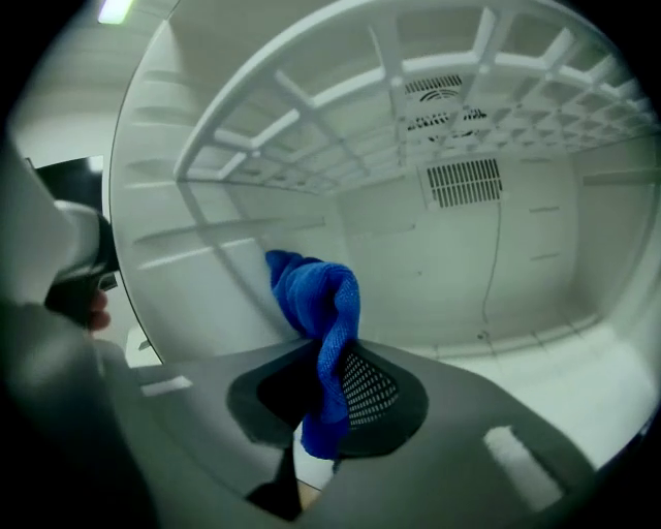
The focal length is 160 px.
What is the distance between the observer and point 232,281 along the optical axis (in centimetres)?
8.4

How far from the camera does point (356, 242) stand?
207mm

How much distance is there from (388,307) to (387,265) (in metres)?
0.064

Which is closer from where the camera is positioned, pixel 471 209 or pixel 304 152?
pixel 304 152

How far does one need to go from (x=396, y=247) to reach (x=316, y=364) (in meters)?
0.157

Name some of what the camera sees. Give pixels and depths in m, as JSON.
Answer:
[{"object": "blue cloth", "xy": [316, 293], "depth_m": 0.092}]

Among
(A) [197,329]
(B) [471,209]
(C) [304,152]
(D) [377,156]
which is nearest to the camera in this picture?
(A) [197,329]

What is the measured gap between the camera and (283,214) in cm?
13.0

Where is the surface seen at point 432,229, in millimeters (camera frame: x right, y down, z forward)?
(117, -38, 166)

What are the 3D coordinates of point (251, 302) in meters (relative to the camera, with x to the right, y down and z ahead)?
(-0.054, 0.027, 0.094)

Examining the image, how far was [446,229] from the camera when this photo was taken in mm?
159

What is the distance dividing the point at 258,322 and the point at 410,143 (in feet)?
0.541

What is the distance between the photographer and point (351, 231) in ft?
0.675

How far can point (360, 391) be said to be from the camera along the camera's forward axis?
0.246 feet

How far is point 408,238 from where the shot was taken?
0.180 meters

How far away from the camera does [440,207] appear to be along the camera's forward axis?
15.6 cm

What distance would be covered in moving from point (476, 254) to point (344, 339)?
7.27 inches

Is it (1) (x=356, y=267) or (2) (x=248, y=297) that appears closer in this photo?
(2) (x=248, y=297)
